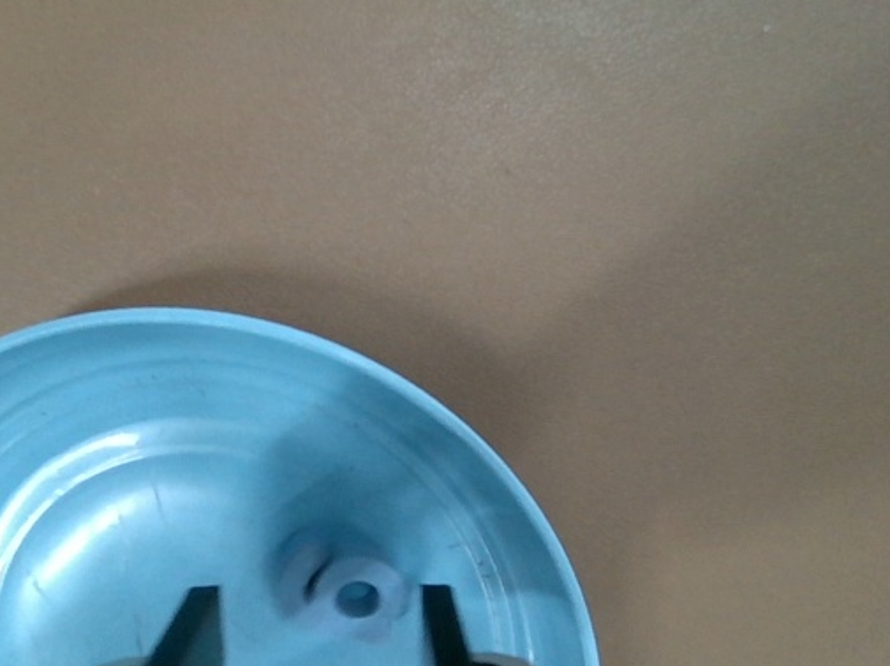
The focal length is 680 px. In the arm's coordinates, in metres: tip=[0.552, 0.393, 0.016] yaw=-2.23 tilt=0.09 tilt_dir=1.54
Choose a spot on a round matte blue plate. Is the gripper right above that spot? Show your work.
Round matte blue plate: at (13, 531)
Spot straight below the gripper: (322, 601)
Gap right in the picture ≈ -0.082 m
Gap up in the picture ≈ 0.016 m
Picture right, in the arm's axes = (cos(yaw), sin(yaw)) = (cos(-2.23), sin(-2.23)) = (-0.612, -0.790)
Picture up, in the arm's axes = (-sin(yaw), cos(yaw)) = (0.790, -0.612)
Move = gap right × picture right + gap up × picture up = -0.082 × (-0.612, -0.790) + 0.016 × (0.790, -0.612) = (0.063, 0.055) m
New position = tip + move = (0.552, 0.393) + (0.063, 0.055) = (0.615, 0.448) m
Length of the move = √(0.063² + 0.055²) = 0.084 m
Lined up (within 0.02 m)? 0.084 ≥ 0.02, so no
